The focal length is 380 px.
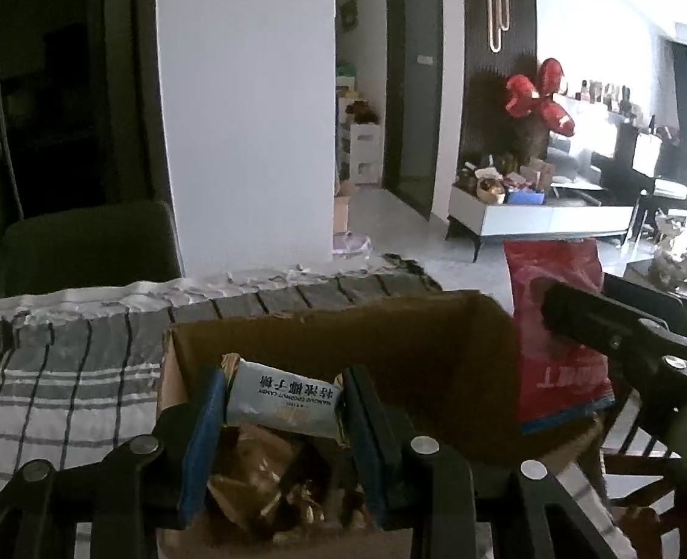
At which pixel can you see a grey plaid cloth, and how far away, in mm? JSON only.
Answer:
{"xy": [56, 384], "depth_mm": 331}

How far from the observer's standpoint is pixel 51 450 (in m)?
0.256

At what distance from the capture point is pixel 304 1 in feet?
3.301

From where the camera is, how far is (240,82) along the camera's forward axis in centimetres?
108.4

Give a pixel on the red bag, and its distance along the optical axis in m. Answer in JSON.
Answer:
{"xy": [549, 371], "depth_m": 0.121}

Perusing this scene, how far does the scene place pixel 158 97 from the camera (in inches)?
39.72

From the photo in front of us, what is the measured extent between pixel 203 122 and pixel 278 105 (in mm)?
260

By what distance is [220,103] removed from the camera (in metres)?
1.095

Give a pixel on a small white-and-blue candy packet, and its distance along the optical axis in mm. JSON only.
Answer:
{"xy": [282, 403], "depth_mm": 114}

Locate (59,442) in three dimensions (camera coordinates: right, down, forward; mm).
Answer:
(-274, 167, 267)

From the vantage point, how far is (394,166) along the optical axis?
3383mm

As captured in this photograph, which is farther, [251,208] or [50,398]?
[251,208]

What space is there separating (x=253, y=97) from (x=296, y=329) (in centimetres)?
111.9

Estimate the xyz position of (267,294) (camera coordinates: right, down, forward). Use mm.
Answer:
(-110, 21, 536)

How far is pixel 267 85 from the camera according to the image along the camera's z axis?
111.9 centimetres

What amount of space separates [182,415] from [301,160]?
129.3 cm

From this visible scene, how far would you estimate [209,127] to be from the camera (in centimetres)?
112.1

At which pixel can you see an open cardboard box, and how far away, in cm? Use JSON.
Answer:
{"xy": [349, 317], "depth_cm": 25.2}

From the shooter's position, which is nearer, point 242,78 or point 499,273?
point 242,78

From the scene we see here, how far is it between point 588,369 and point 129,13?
1.490 metres
